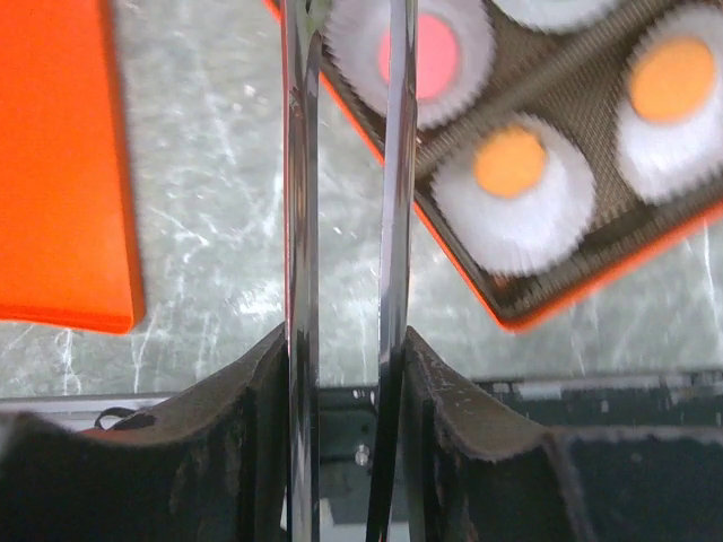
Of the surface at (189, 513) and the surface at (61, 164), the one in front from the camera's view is the surface at (189, 513).
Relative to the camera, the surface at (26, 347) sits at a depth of 387 mm.
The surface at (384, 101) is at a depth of 270 mm.
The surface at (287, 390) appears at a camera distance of 123 mm.
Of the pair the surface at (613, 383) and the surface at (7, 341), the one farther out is the surface at (7, 341).
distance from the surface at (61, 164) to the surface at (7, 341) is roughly 161 mm
